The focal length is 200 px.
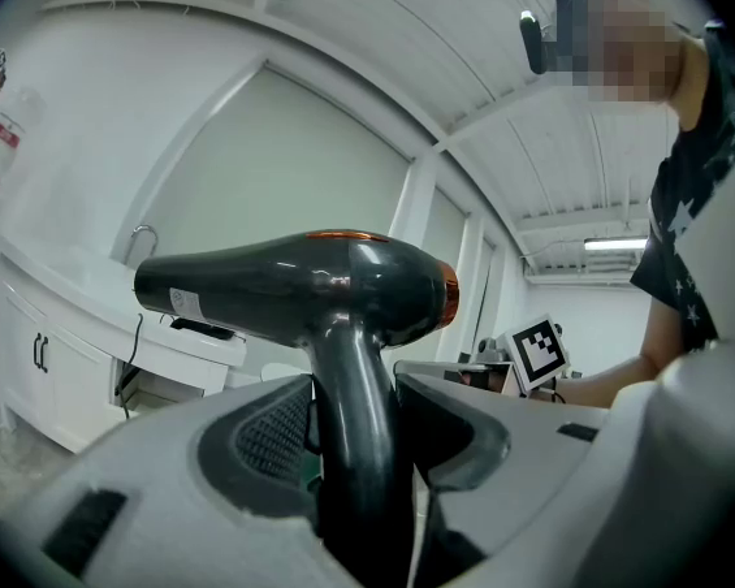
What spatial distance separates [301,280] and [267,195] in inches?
43.53

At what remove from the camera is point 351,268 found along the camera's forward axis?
0.108 m

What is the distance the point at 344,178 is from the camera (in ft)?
3.864

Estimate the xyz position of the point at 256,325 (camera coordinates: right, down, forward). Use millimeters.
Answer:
(-69, 21, 113)

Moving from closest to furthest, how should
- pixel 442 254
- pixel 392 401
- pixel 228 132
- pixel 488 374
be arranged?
pixel 392 401, pixel 488 374, pixel 228 132, pixel 442 254

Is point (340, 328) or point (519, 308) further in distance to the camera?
point (519, 308)

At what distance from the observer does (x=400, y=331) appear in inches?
4.54

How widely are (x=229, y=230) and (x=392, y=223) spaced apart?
1.089 metres

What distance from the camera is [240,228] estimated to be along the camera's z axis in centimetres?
86.7

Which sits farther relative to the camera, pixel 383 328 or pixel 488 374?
pixel 488 374

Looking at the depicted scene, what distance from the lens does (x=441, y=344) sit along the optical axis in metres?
1.716

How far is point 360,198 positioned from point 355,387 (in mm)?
1364

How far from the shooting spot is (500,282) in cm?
209.6

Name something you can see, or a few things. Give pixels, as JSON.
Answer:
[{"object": "label", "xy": [182, 298]}]

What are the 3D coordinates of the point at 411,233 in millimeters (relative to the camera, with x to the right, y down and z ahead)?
(308, -415, 1304)

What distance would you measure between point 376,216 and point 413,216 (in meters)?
0.258

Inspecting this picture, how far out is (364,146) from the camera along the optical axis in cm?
123.8

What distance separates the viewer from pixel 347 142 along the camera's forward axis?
45.77 inches
